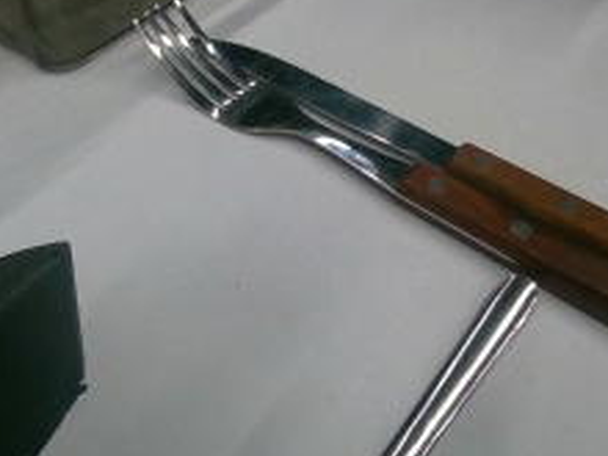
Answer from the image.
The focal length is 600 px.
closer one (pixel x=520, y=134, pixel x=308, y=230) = pixel x=308, y=230
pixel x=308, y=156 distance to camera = 193 millimeters
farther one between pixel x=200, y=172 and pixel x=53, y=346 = pixel x=200, y=172
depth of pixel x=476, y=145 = 202 millimeters
